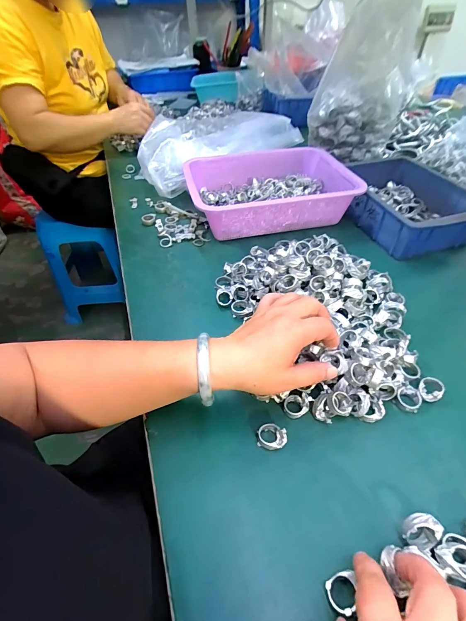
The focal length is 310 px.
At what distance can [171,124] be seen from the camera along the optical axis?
68.6 centimetres

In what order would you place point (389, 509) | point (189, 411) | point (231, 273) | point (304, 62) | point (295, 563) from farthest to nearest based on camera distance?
point (304, 62) > point (231, 273) > point (189, 411) > point (389, 509) > point (295, 563)

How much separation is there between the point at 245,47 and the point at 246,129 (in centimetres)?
90.3

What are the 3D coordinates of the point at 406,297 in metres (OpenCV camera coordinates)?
(0.252, -0.020, 0.445)

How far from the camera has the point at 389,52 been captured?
625 mm

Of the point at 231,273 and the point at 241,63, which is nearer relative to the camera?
the point at 231,273

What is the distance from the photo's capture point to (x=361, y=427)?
12.42 inches

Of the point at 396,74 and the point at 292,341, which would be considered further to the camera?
the point at 396,74

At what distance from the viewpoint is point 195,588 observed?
23.0 cm

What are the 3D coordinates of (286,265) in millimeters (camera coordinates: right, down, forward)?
(75, -63, 428)

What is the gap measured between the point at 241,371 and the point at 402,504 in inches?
7.14

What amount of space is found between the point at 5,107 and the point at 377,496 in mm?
997

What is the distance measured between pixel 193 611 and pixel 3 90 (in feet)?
3.043

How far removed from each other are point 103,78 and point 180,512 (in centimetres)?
114.6

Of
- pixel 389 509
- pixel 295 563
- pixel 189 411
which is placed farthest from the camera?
pixel 189 411

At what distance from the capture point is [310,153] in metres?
0.656

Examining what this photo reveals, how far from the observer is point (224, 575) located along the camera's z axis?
0.233m

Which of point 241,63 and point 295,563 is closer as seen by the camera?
point 295,563

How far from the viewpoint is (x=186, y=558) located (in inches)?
9.51

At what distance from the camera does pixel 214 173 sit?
637 mm

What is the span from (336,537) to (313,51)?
1.341m

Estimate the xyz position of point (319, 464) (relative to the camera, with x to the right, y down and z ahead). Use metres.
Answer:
(0.082, 0.146, 0.291)

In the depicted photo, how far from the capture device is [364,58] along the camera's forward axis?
0.622 m
